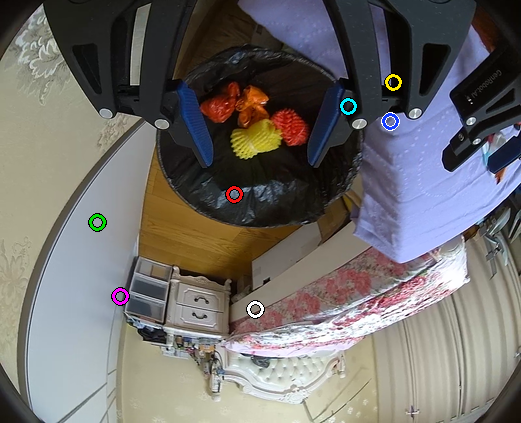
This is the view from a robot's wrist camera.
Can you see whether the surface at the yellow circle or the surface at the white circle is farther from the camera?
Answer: the surface at the white circle
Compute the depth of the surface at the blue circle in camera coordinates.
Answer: 13.6 cm
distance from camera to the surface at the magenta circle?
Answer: 104.2 cm
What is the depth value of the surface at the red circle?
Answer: 32.3 cm
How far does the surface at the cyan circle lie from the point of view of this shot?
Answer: 6.6 cm
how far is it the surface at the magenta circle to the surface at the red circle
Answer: 130.6 cm
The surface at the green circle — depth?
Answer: 38.0 cm
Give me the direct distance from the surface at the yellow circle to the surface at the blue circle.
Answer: 10.2 cm
